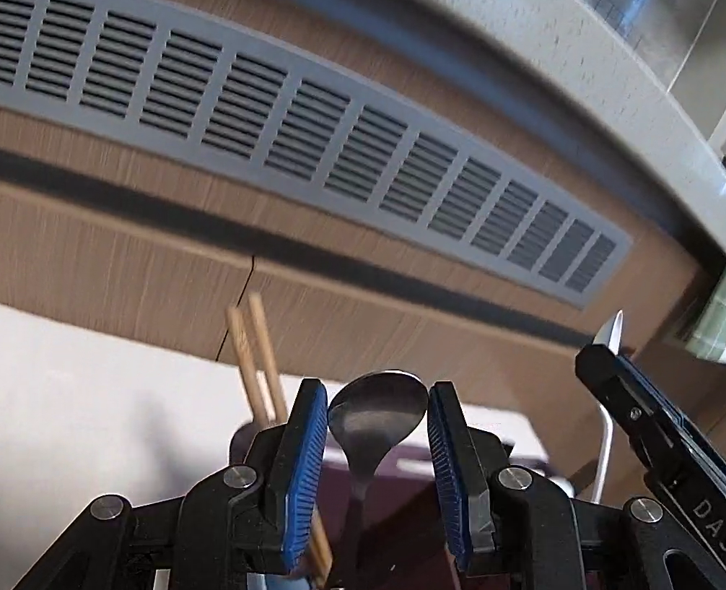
Query: From where this photo was taken, how far away is the spot at (110, 416)?
Result: About 23.4 cm.
Query: From where this photo was taken, how far away is the spot at (239, 290)?
Result: About 28.4 cm.
Query: From where this photo was taken, how far away is the spot at (429, 486)?
Result: About 18.7 cm.
Query: From where this photo was taken, how far away is the spot at (129, 137)?
Result: About 20.4 cm.
Query: From where this photo was taken, how far away is the spot at (488, 162)?
Result: About 26.4 cm.
Query: From where this photo was taken, how far away is the spot at (499, 401)?
Result: About 43.0 cm.
Query: What is the distance between the spot at (239, 290) and the spot at (251, 206), measured point to point?
Result: About 6.3 cm.
